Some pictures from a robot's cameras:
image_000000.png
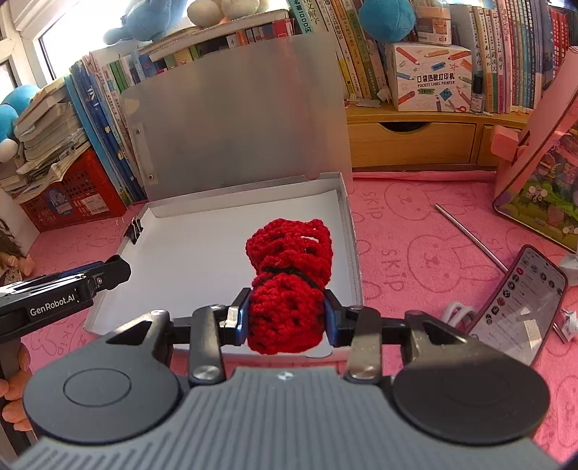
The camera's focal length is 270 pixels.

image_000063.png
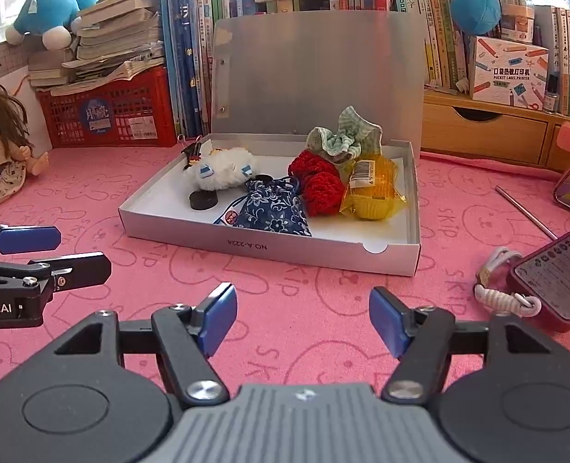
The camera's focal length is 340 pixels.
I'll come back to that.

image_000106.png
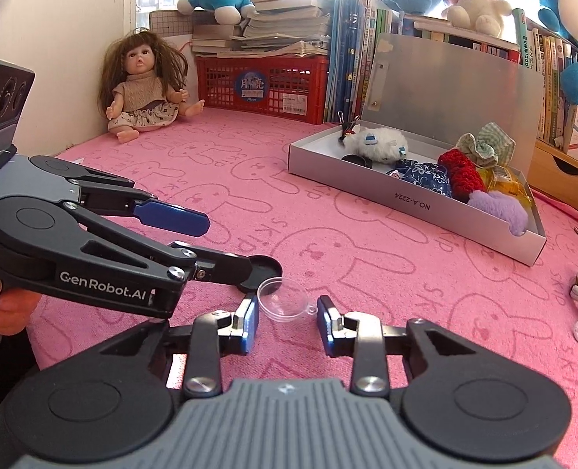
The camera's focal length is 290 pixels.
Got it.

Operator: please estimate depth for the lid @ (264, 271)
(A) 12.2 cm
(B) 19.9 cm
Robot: (B) 19.9 cm
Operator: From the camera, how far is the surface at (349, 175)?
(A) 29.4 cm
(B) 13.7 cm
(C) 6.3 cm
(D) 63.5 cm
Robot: (A) 29.4 cm
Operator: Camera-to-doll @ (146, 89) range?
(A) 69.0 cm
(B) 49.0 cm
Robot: (B) 49.0 cm
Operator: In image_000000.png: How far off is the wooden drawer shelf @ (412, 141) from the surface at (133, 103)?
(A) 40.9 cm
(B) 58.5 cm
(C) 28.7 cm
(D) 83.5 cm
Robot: (A) 40.9 cm
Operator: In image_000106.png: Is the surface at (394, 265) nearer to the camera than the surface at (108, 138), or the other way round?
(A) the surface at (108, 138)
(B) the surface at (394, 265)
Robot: (B) the surface at (394, 265)
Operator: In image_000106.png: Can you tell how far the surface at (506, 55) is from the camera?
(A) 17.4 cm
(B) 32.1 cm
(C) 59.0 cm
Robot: (B) 32.1 cm
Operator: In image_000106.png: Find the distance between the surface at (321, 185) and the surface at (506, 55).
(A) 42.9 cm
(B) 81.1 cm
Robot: (A) 42.9 cm
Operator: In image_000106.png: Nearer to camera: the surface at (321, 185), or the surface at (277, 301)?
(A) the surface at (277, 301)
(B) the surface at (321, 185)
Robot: (A) the surface at (277, 301)
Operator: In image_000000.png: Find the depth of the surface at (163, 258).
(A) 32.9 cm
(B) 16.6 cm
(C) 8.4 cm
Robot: (A) 32.9 cm
